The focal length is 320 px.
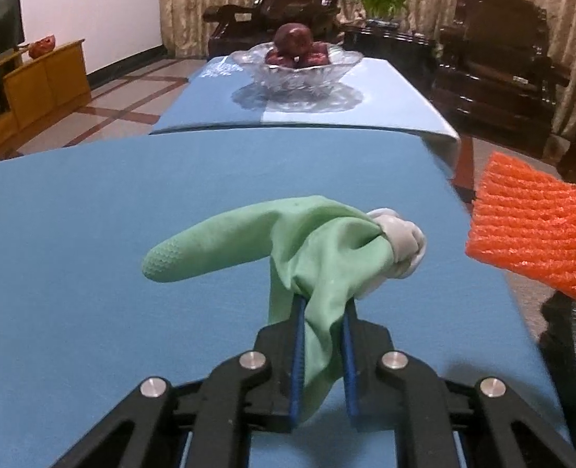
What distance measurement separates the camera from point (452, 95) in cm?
156.2

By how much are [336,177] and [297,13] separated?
1.772m

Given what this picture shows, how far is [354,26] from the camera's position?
1776mm

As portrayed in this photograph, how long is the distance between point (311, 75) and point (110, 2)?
3.297 m

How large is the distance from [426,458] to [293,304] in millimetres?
67

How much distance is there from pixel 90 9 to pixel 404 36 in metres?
2.894

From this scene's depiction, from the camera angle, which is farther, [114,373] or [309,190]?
[309,190]

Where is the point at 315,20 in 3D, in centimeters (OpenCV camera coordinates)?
(16.2, -153.3, 193.6)

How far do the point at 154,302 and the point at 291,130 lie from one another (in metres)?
0.347

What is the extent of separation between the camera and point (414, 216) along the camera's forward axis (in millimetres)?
346

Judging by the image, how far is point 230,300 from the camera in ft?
0.896

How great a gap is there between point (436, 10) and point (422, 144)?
7.360 feet

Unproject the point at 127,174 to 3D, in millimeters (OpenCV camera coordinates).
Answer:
(-238, -85, 425)

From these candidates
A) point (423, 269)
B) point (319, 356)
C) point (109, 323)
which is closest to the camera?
point (319, 356)

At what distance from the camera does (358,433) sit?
18.6cm

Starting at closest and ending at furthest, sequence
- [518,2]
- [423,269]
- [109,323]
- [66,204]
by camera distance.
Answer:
[109,323]
[423,269]
[66,204]
[518,2]

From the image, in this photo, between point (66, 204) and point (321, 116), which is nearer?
point (66, 204)

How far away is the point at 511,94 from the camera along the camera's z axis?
1.368 m

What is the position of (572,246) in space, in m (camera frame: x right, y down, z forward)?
(0.140, 0.008, 0.113)

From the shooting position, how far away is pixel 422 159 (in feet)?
1.449

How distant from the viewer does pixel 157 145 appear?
481mm

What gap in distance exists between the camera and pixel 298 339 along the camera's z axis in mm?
87
